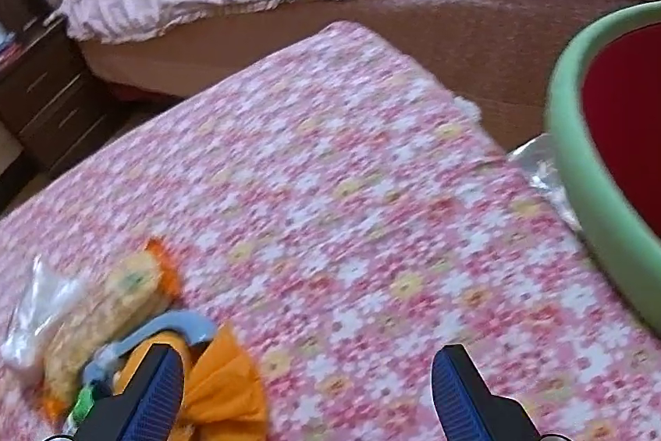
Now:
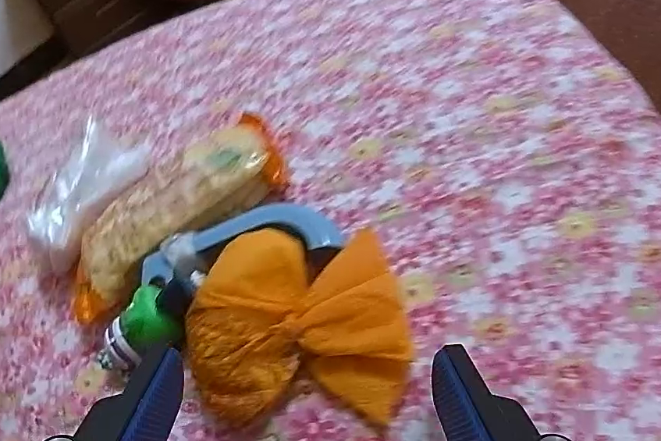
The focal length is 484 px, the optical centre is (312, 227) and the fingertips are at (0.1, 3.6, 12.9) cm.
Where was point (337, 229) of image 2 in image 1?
[215, 324]
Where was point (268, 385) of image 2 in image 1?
out of view
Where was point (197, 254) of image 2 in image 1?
[118, 359]
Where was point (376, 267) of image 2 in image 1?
[233, 352]
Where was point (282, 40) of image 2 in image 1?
[184, 159]
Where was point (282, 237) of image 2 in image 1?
[172, 338]
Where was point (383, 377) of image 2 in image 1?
[248, 434]
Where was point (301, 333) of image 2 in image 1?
[187, 409]
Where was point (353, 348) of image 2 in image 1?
[223, 415]
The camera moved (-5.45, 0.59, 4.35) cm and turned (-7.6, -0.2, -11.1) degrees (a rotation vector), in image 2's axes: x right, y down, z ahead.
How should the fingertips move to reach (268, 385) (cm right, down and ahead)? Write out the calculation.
Match in image 1: out of view, so can't triangulate
Estimated depth ≈ 13.2 cm
Right of the camera ≈ -1.2 cm
Down from the camera ≈ 4.5 cm
Offset = (right, down, depth) − fingertips = (-1.2, 4.5, 13.2) − (0.1, 3.6, 12.9) = (-1.3, 0.9, 0.3) cm
Between the fingers? yes
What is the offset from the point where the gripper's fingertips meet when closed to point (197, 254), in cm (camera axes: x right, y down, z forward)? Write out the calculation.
Match in image 1: (118, 359)
Lens distortion: too large to triangulate
Estimated depth ≈ 16.3 cm
Right of the camera = (x − centre x) × depth ÷ focal length = (197 − 312) × 16.3 ÷ 484 = -3.9 cm
Down from the camera = (y − centre y) × depth ÷ focal length = (254 − 227) × 16.3 ÷ 484 = 0.9 cm
Offset = (right, down, depth) − fingertips = (-3.9, 0.9, 16.3) − (0.1, 3.6, 12.9) = (-4.0, -2.7, 3.4) cm
Between the fingers? no
